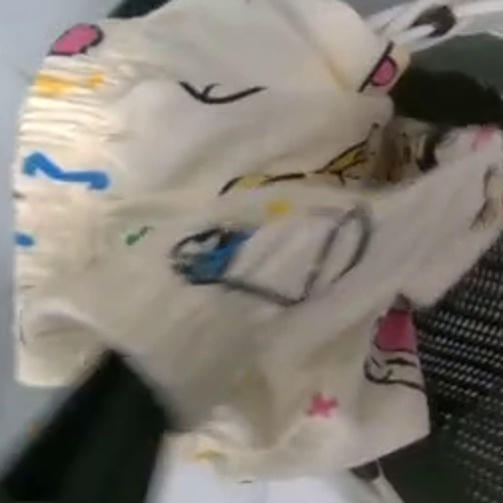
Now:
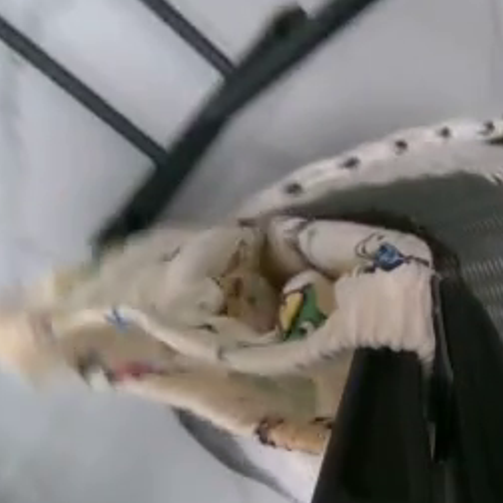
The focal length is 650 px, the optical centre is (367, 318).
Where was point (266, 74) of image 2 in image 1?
out of view
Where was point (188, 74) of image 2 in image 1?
out of view
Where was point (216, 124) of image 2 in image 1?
out of view
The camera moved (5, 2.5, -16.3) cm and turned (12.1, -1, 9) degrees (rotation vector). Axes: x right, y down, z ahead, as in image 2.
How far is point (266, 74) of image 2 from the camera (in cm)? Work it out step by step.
In image 1: out of view, so can't triangulate
Estimated depth ≈ 59.5 cm
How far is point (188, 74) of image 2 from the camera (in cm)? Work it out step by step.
In image 1: out of view, so can't triangulate
Estimated depth ≈ 76.9 cm
